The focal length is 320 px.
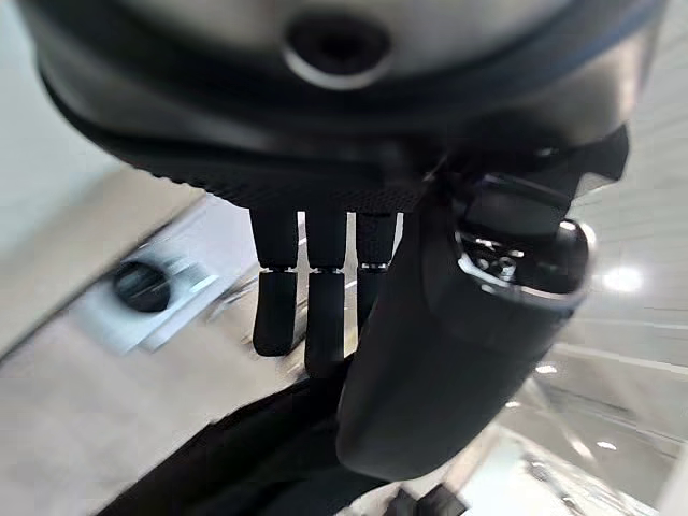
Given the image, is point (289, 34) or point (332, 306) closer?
point (289, 34)

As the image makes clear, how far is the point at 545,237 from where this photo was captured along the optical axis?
0.063 metres

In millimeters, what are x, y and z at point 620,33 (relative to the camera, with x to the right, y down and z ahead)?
(37, -33, 45)

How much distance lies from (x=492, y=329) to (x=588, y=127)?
0.039 metres

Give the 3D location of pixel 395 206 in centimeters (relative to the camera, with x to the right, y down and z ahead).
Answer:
(0.9, -1.6, 8.4)

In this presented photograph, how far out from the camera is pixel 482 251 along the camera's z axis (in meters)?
0.063

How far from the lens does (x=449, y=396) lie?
74 millimetres

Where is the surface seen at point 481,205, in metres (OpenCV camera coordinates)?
(0.022, -0.012, 0.060)

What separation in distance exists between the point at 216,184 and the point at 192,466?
106 mm

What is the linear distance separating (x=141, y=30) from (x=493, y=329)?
0.074 meters

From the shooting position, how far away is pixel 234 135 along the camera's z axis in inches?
2.39

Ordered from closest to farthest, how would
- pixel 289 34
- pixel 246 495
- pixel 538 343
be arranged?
pixel 289 34
pixel 538 343
pixel 246 495

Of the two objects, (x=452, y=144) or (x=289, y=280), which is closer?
(x=452, y=144)

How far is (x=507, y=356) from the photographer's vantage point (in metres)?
0.067

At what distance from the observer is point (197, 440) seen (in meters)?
0.132

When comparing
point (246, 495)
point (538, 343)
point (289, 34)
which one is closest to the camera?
point (289, 34)

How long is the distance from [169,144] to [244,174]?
15mm

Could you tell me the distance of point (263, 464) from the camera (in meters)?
0.118

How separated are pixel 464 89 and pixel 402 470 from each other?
0.092 meters

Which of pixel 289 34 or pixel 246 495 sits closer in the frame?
pixel 289 34

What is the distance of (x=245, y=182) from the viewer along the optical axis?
0.075m

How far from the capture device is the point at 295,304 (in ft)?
0.466

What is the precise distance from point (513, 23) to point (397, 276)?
0.150 ft
